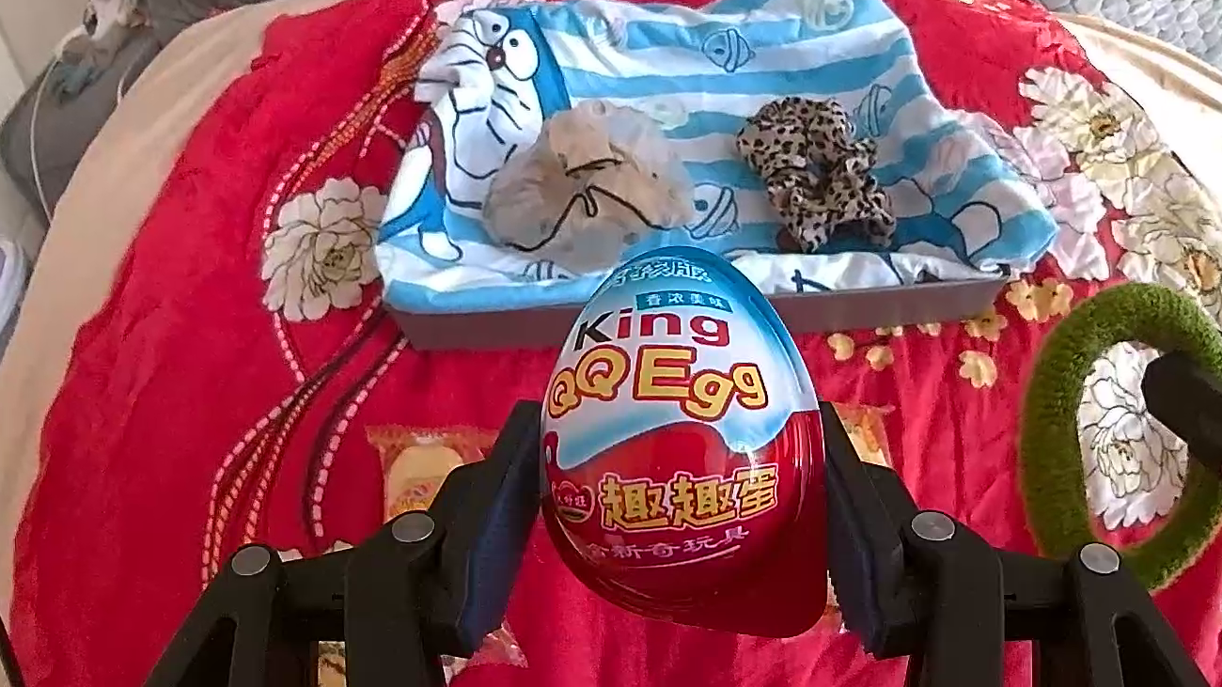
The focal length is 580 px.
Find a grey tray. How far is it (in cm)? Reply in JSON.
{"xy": [463, 330], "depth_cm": 24.1}
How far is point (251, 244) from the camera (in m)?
0.27
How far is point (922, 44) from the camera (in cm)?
41.4
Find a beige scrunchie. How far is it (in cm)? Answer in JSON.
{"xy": [586, 179], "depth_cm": 26.7}
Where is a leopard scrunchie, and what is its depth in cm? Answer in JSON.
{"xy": [821, 170], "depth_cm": 30.0}
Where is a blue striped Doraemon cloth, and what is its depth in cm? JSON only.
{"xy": [689, 62], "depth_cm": 37.8}
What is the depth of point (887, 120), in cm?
33.7
